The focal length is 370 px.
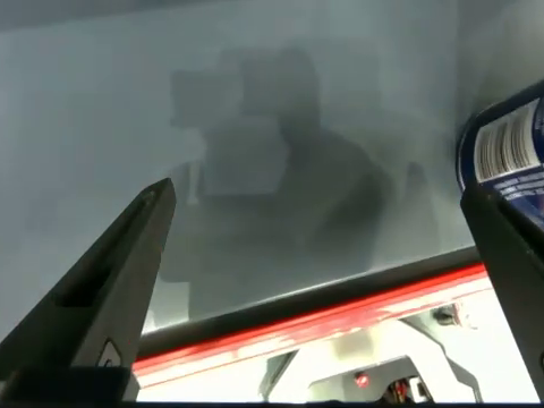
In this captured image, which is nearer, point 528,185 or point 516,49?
point 528,185

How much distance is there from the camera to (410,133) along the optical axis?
0.548 ft

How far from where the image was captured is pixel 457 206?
0.536 ft

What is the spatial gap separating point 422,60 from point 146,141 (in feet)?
0.43

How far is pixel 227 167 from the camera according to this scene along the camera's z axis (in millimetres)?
161

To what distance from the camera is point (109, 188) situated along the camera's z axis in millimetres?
157

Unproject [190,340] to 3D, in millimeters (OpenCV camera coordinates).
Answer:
(-33, 55, 149)

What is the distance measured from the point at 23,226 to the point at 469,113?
20.2 cm

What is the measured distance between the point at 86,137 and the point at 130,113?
0.068 ft

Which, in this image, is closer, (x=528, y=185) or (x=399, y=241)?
(x=528, y=185)

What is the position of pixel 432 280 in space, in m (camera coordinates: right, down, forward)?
(0.072, 0.034, 0.160)

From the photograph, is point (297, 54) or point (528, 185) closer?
point (528, 185)

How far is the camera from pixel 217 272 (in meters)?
0.15

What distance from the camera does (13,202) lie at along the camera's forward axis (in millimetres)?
154

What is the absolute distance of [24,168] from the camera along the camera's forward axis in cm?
15.7

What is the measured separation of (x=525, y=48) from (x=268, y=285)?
171 millimetres

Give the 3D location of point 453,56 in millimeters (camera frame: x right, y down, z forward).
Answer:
(88, -71, 174)

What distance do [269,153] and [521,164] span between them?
100 mm

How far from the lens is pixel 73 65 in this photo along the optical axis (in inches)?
6.47

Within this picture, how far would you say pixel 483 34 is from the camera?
0.18 metres
